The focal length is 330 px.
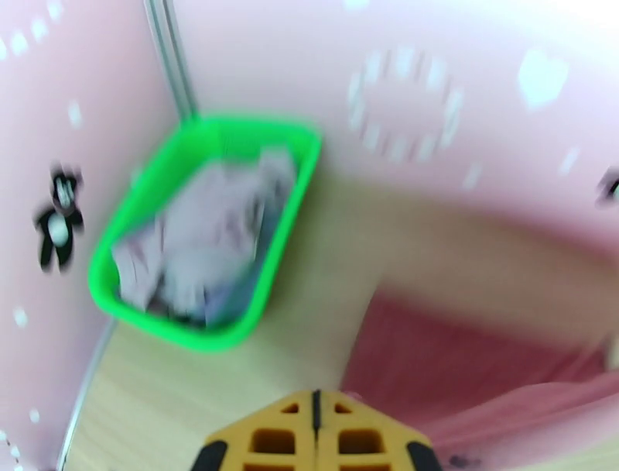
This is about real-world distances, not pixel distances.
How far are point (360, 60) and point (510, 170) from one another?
0.929 feet

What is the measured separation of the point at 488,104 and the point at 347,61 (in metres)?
0.20

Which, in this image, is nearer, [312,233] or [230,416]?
[230,416]

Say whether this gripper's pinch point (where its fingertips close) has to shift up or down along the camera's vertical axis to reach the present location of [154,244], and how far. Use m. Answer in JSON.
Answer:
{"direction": "up", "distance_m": 0.045}

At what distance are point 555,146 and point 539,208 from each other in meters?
0.13

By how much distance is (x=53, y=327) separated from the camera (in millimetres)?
338

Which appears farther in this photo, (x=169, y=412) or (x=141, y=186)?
(x=141, y=186)

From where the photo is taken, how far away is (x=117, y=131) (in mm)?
399

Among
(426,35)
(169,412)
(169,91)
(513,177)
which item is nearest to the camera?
(426,35)

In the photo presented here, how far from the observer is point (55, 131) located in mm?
287

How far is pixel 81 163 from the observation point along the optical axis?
0.35m

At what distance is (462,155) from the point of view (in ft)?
1.47

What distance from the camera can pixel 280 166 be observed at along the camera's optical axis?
49.5 cm

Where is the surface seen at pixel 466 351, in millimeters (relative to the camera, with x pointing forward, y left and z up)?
(390, -207, -149)

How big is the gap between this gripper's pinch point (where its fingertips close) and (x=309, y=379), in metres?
0.32

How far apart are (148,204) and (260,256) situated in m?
0.21

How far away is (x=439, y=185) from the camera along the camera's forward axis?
51.0cm

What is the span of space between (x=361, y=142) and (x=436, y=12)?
248 mm

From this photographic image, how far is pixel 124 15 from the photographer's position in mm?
305

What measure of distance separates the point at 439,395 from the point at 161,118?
1.970 feet

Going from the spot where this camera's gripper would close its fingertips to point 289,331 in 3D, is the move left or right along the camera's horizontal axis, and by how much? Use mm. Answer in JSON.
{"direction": "left", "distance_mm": 35}

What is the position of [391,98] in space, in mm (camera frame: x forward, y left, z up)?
(418, -107, 202)

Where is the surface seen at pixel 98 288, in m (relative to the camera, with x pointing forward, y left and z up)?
(0.351, 0.285, -0.061)

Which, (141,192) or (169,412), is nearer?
(169,412)

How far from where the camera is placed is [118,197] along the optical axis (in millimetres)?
443

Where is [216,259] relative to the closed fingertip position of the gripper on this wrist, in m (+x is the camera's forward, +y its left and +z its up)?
(0.288, 0.121, 0.027)

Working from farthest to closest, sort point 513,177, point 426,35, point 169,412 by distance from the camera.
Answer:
point 513,177, point 169,412, point 426,35
